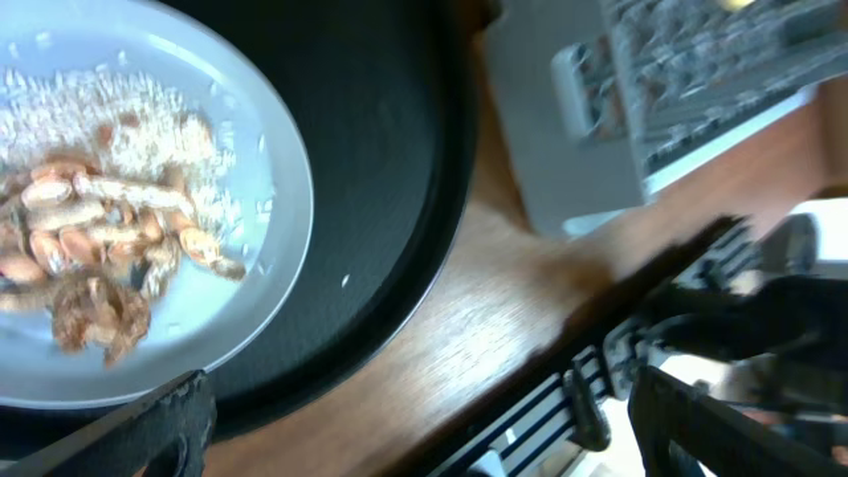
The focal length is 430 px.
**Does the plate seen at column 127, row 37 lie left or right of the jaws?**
It's left for the plate seen at column 127, row 37.

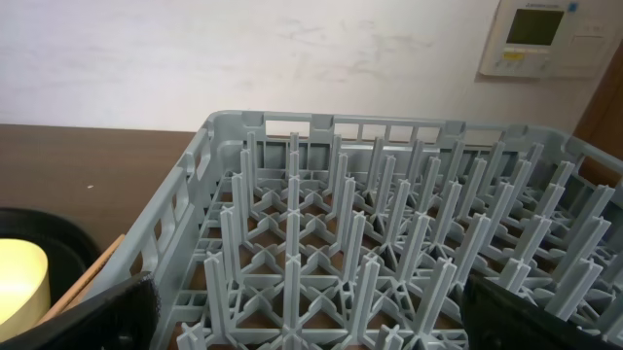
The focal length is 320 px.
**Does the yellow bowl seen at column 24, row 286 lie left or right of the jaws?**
It's left for the yellow bowl seen at column 24, row 286.

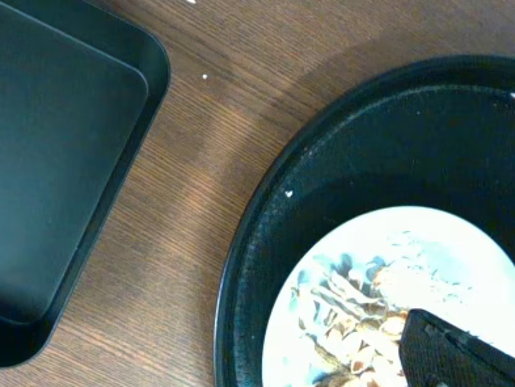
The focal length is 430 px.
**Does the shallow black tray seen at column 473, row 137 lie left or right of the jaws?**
It's right for the shallow black tray seen at column 473, row 137.

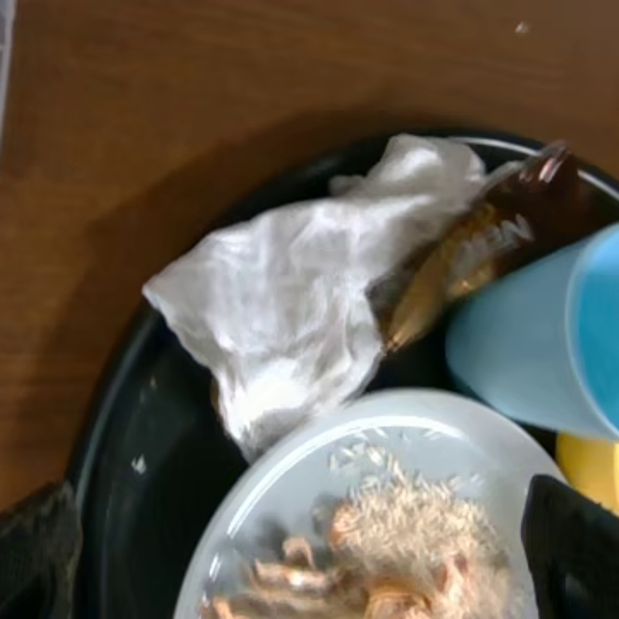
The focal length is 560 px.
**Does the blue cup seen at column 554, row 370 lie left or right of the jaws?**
It's right for the blue cup seen at column 554, row 370.

